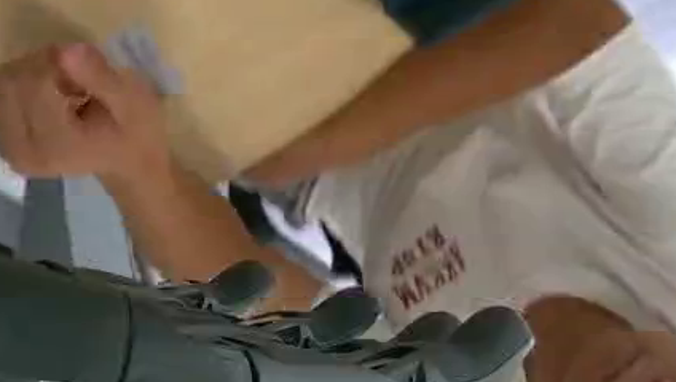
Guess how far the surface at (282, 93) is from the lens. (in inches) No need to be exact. Approximately 24 in.
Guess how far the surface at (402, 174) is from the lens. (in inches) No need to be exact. Approximately 32 in.
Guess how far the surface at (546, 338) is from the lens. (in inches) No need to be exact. Approximately 26 in.
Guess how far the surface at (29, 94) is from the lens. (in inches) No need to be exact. Approximately 16 in.
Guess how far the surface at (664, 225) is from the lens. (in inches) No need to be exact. Approximately 24 in.
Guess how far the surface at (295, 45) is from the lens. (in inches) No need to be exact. Approximately 22 in.
